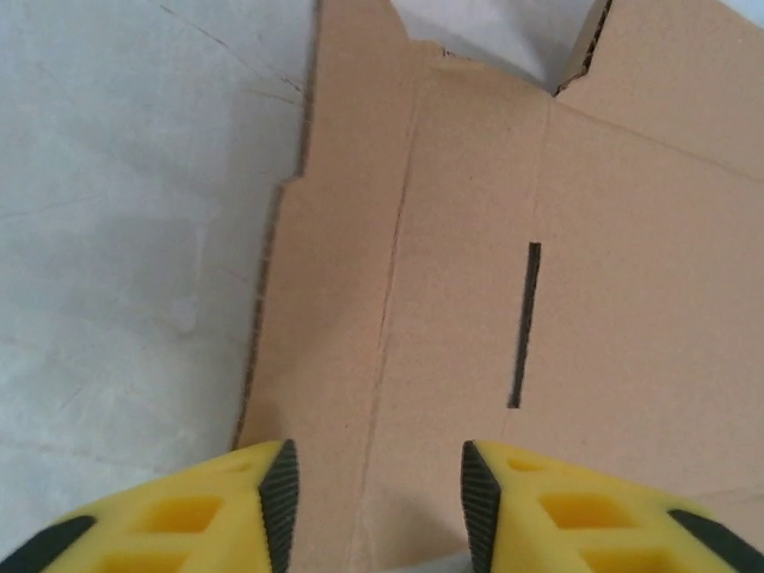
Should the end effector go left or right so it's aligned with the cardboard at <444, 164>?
Right.
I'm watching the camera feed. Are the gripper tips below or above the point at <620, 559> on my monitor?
Above.
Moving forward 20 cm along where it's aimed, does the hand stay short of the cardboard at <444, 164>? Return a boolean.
False
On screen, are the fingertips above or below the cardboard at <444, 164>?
Below.
